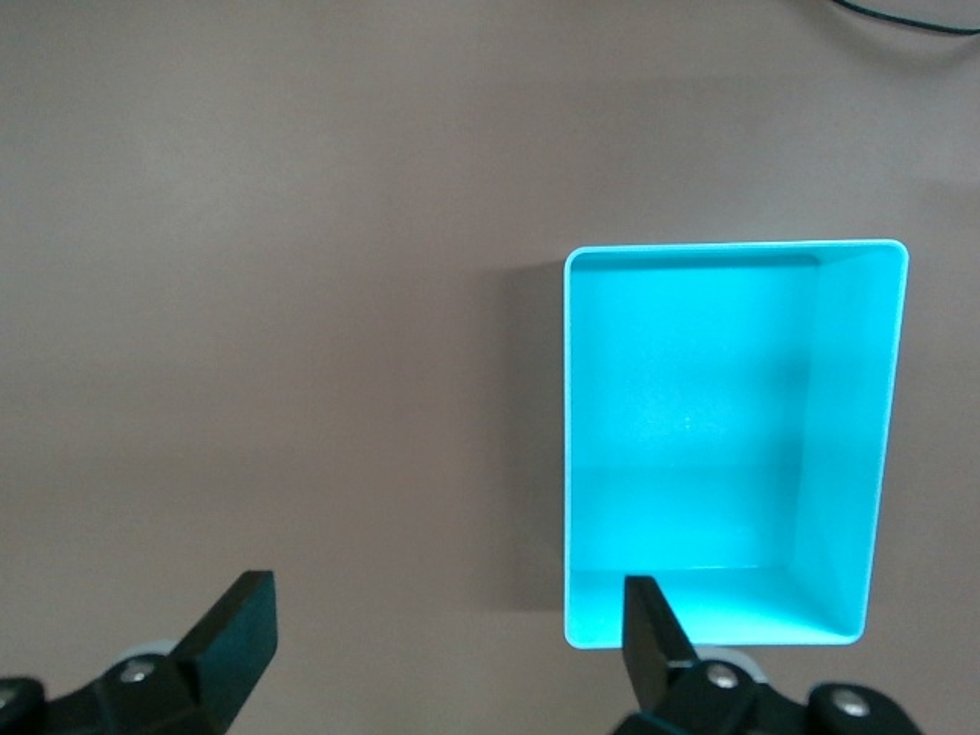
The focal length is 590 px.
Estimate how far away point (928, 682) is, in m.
0.591
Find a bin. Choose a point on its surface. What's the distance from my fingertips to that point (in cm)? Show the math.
Where the fingertips would meet: pixel (454, 585), depth ≈ 16.4 cm
Bin: pixel (729, 444), depth ≈ 54.4 cm
Ahead = object depth − fingertip depth = 54.4 − 16.4 = 38.0 cm
Right of the fingertips ≈ 22.8 cm
Down from the fingertips ≈ 0.9 cm
Distance = √(ahead² + right² + down²) = √(38.0² + 22.8² + 0.9²) = 44.3 cm
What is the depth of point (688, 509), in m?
0.558
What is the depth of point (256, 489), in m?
0.562
